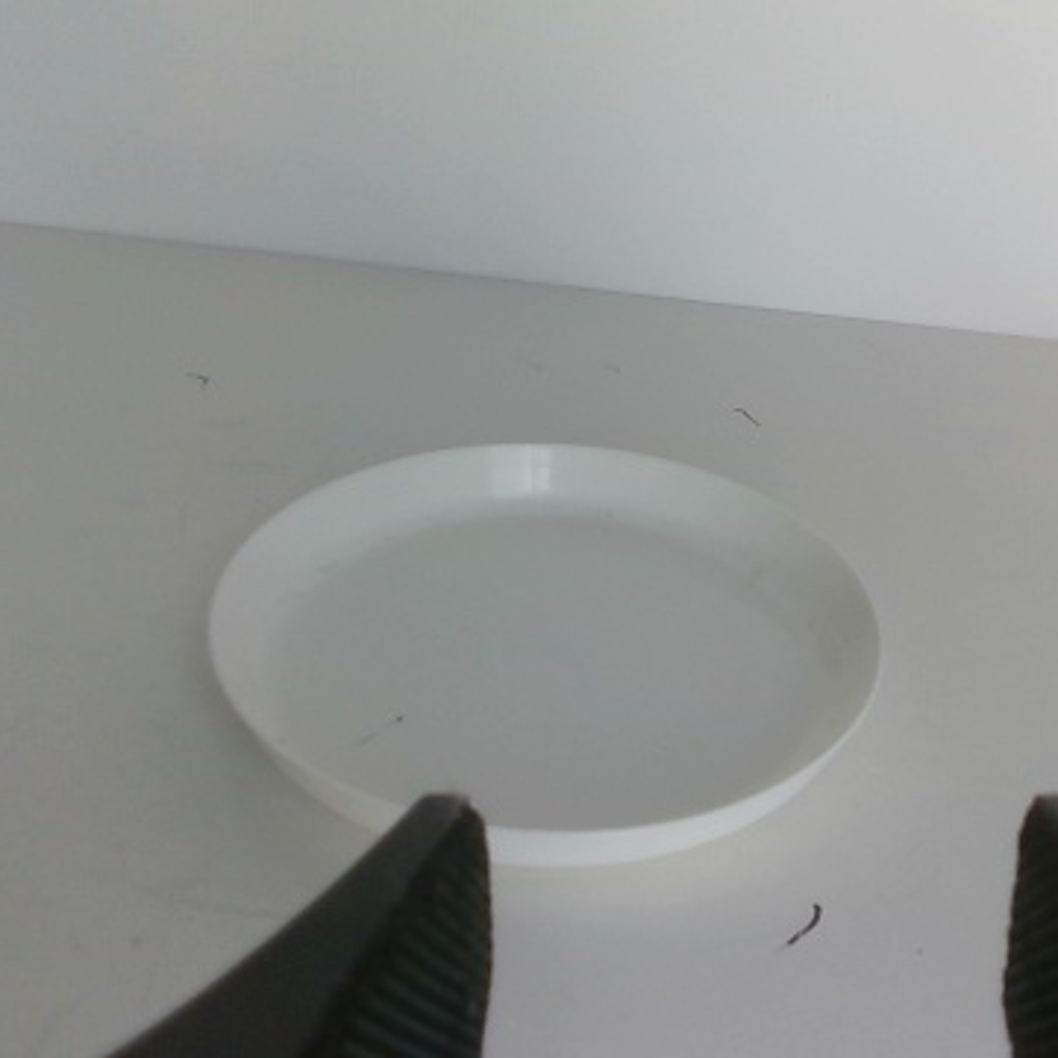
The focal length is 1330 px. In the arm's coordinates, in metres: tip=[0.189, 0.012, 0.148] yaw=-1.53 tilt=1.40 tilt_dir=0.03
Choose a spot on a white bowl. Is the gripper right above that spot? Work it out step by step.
White bowl: pixel (545, 642)
Spot straight below the gripper: below the image
Gap right in the image ≈ -0.037 m
Gap up in the image ≈ 0.233 m
Image right, in the arm's axes = (cos(yaw), sin(yaw)) = (cos(-1.53), sin(-1.53)) = (0.041, -0.999)
Image up, in the arm's axes = (-sin(yaw), cos(yaw)) = (0.999, 0.041)
Move = gap right * image right + gap up * image up = -0.037 * (0.041, -0.999) + 0.233 * (0.999, 0.041) = (0.231, 0.047) m
Goal = tip + move = (0.189, 0.012) + (0.231, 0.047) = (0.420, 0.059) m
Length of the move = sqrt(0.231^2 + 0.047^2) = 0.236 m
Lined up (within 0.02 m)? 0.236 >= 0.02, so no
